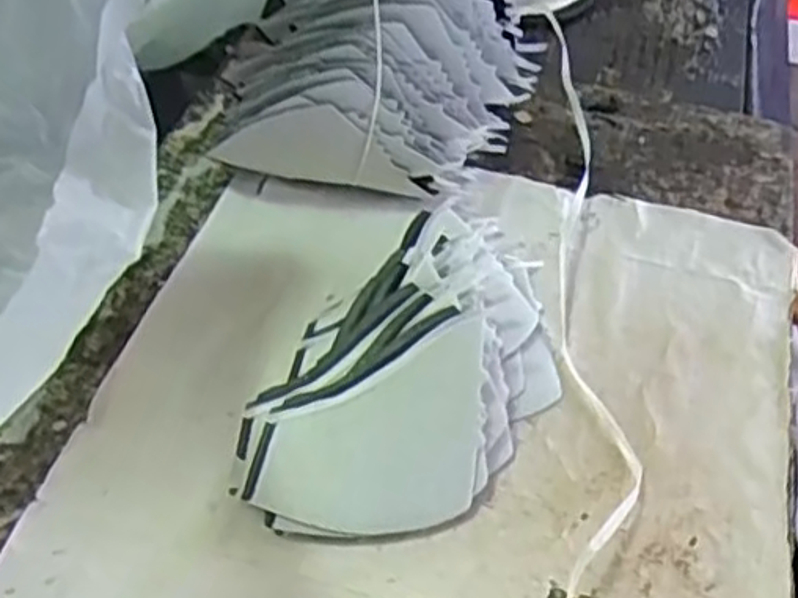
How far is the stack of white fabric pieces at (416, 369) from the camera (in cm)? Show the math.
Endpoints: (508, 245), (273, 530)
Real span ≈ 13.7 cm
Span in the image = sqrt((508 - 273)^2 + (530 - 245)^2) = 369 px
Focal length ≈ 940 px
Depth = focal length * real span / span in the image = 940 * 13.7 / 369 = 34.9 cm
